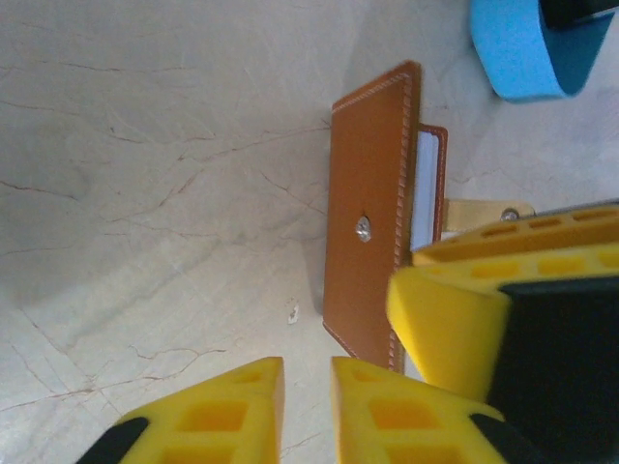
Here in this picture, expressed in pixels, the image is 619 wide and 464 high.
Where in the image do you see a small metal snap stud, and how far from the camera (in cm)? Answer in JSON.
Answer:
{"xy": [364, 229], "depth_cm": 14.7}

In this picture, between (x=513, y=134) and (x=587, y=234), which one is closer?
(x=587, y=234)

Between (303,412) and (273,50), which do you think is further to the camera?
(303,412)

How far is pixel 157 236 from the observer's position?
14.1 cm

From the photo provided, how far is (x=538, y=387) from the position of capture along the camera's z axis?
0.07m

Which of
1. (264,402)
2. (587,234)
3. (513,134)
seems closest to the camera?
(264,402)

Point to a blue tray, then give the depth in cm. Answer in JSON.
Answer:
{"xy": [522, 53], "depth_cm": 22.4}

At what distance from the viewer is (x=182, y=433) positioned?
0.194ft

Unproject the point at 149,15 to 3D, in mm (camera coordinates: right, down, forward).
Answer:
(-54, -76, 131)

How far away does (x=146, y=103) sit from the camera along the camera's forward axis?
0.13 meters

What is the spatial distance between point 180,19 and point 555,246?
0.14 m

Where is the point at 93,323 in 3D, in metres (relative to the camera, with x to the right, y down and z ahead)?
(-0.074, 0.031, 0.132)

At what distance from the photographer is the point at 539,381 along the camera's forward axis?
69mm

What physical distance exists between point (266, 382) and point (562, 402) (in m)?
0.06

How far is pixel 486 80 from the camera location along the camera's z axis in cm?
26.3

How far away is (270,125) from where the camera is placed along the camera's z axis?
0.540 feet

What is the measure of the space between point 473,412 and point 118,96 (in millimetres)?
136

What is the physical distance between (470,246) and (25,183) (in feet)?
0.44

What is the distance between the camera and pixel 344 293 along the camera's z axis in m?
0.17
